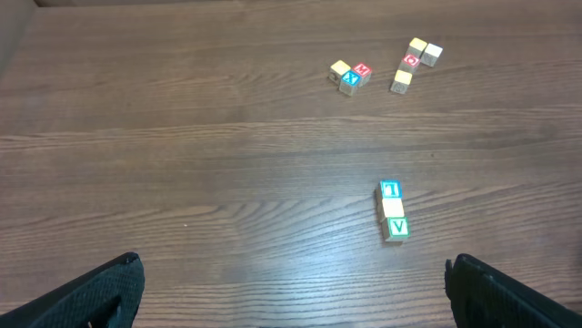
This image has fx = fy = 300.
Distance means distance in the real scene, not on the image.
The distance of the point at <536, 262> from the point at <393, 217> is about 9 in.
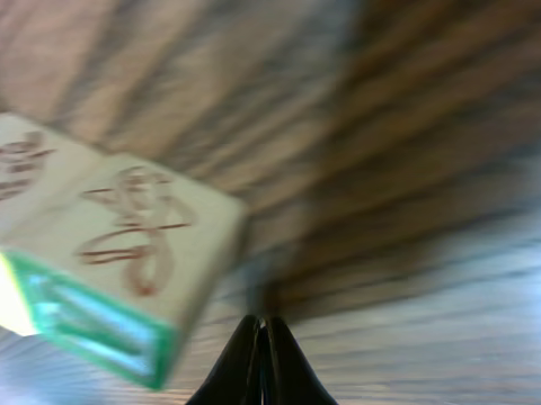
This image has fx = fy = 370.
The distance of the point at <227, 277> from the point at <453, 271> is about 2 in.
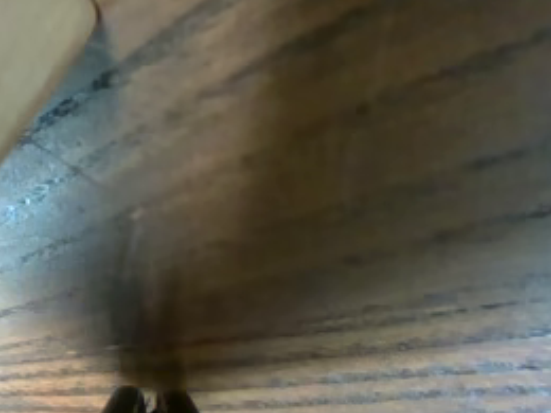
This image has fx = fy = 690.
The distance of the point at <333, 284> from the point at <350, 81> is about 1 in.
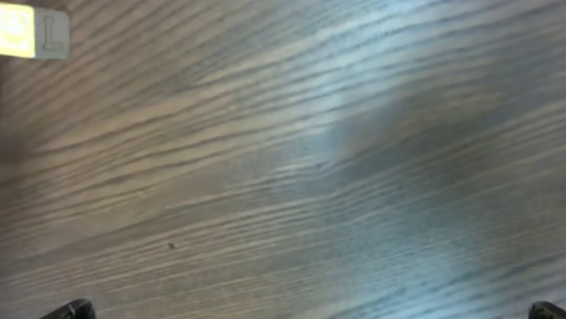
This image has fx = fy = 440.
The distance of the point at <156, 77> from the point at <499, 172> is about 8 in.
